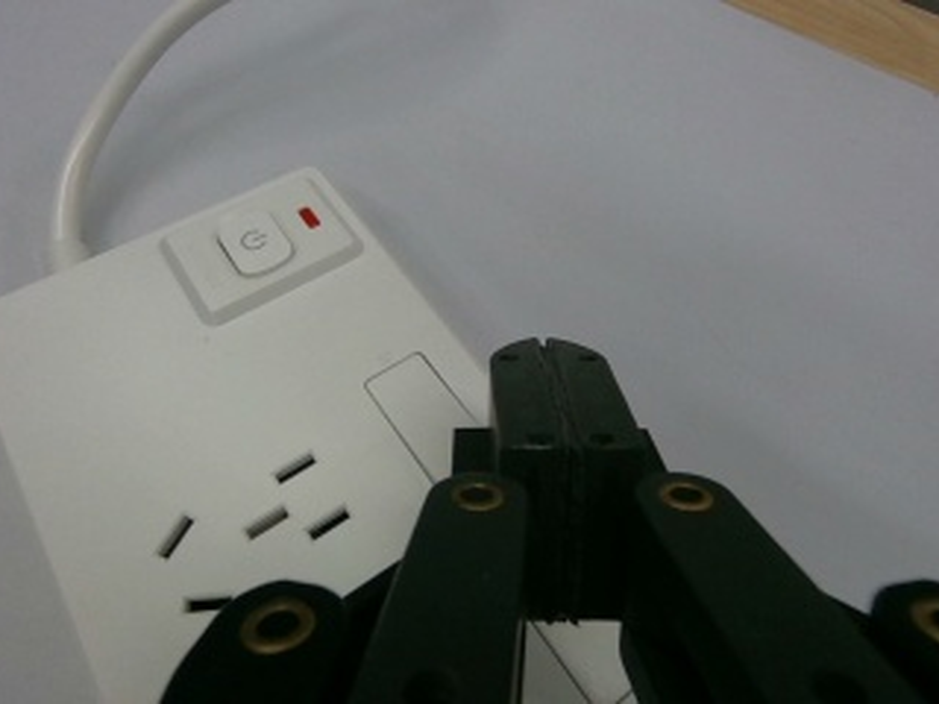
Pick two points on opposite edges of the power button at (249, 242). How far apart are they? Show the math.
True span ≈ 1.2 cm
Edge pixels: (228, 257), (274, 226)
Span in the image = √((274 − 228)² + (257 − 226)²) = 55 px
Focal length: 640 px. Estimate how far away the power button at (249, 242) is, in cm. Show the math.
Distance from the camera = focal length × true span ÷ span in the image = 640 × 1.2 ÷ 55 = 14.0 cm
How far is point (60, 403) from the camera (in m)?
0.123
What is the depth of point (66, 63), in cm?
20.9
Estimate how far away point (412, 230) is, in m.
0.181
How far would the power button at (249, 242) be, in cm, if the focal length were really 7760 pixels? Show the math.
Distance from the camera = focal length × true span ÷ span in the image = 7760 × 1.2 ÷ 55 = 169.3 cm
